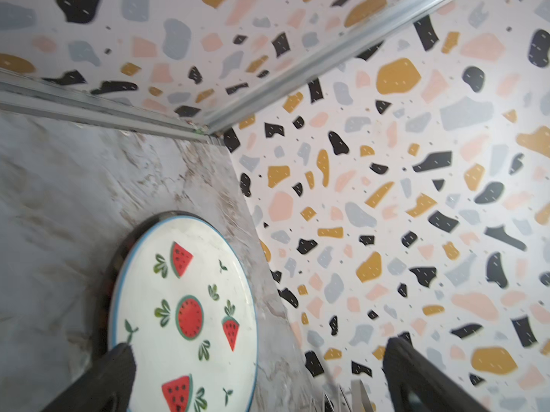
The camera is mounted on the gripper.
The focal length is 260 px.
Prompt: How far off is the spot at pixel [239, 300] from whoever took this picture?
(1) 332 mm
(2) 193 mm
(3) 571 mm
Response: 1

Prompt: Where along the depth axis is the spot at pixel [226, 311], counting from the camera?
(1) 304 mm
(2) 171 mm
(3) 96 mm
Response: 1

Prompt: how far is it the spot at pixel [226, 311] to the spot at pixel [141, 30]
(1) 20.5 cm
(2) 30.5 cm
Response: 2

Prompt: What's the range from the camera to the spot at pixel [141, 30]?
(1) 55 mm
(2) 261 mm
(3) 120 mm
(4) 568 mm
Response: 2

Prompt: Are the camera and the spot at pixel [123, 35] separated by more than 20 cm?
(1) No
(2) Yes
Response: 2

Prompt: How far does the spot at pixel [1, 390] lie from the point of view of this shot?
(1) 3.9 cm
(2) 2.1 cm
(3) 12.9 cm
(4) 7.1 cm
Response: 3

